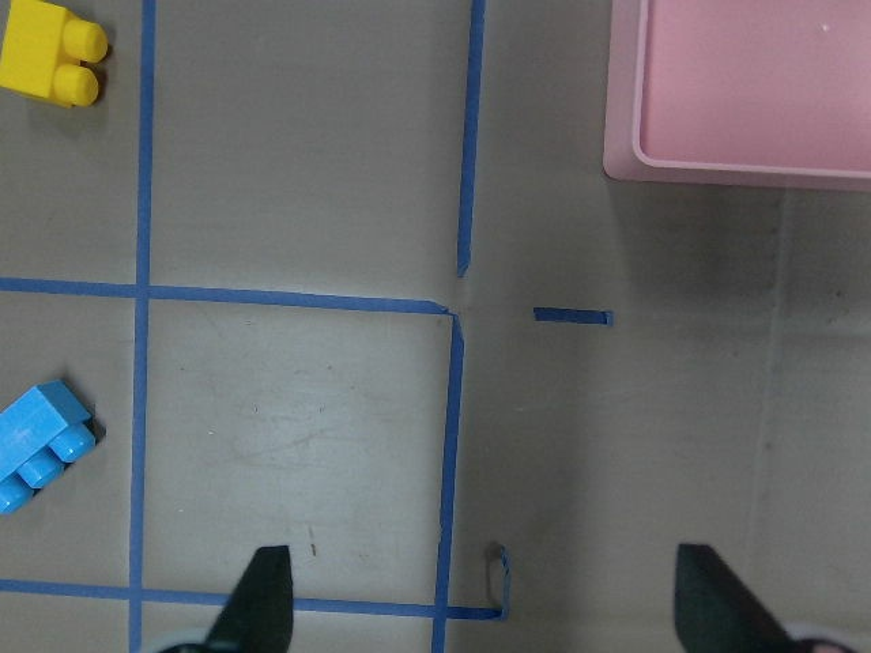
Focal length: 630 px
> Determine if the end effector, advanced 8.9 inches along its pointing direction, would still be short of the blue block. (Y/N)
Y
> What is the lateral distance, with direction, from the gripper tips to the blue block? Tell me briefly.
It comes to 11.7 inches to the left.
